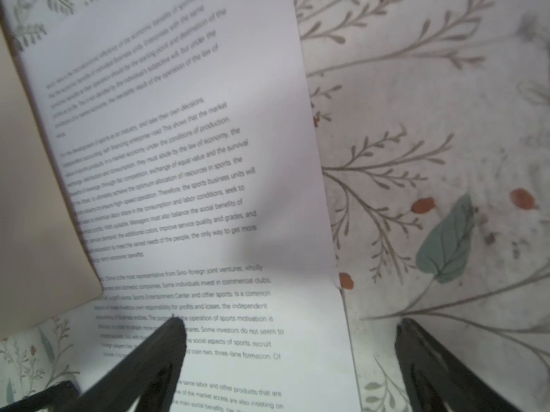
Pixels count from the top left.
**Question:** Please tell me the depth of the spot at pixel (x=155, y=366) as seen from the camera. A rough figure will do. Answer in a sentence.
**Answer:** The camera is 8 centimeters from the spot at pixel (x=155, y=366).

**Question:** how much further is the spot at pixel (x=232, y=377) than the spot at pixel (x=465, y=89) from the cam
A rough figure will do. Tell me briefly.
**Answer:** Close to 6 centimeters.

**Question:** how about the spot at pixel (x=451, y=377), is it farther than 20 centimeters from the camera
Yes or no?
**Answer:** no

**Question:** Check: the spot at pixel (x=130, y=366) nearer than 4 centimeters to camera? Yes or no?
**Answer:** no

